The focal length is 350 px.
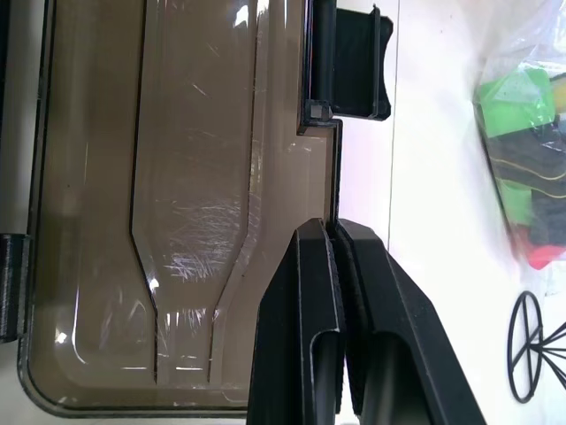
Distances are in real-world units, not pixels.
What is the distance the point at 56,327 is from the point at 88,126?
62 millimetres

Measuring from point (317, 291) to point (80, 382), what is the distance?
0.087 meters

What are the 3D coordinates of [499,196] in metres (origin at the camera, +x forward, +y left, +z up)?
(0.371, -0.237, 0.017)

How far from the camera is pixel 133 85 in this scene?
111 mm

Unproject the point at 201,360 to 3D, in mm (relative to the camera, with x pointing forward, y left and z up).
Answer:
(116, 26, -50)

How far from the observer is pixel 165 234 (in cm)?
11.3

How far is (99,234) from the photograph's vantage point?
0.107m

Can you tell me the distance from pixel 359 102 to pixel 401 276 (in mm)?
63

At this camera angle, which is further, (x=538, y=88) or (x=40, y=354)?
(x=538, y=88)

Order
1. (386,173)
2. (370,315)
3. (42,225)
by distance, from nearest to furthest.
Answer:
(370,315)
(42,225)
(386,173)

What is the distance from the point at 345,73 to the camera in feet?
0.358

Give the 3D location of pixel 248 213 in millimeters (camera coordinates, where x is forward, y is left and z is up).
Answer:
(120, 10, -1)

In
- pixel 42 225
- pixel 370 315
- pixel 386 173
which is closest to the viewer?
pixel 370 315

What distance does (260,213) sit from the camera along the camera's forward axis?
4.74 inches

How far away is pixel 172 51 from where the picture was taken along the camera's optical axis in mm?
114

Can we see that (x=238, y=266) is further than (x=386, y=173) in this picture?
No

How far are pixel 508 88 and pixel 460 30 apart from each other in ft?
0.250

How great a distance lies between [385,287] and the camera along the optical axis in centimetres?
6.5

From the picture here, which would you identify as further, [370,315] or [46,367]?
[46,367]

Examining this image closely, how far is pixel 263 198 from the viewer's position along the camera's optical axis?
0.121 metres

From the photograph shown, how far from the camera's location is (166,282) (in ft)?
0.372

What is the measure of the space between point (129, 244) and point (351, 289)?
2.94 inches

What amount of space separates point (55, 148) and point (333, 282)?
91 millimetres
